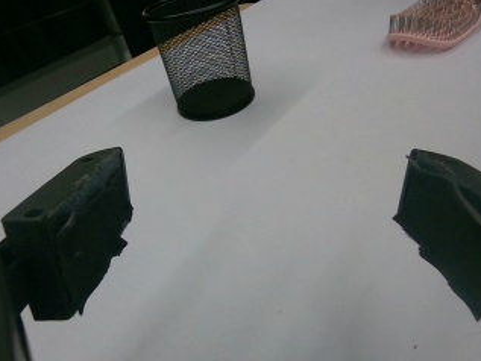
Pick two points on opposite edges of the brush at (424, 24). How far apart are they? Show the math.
True span ≈ 9.5 cm
Endpoints: (389, 24), (478, 24)
Span in pixels = 478 - 389 = 89 px
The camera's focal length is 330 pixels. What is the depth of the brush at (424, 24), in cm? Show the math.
Distance = focal length × true span / span in pixels = 330 × 9.5 / 89 = 35.2 cm
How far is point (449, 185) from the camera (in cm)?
7.8
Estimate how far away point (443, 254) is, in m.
0.082
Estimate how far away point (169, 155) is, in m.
0.290
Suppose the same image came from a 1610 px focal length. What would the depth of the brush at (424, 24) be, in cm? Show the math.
Distance = focal length × true span / span in pixels = 1610 × 9.5 / 89 = 171.9 cm
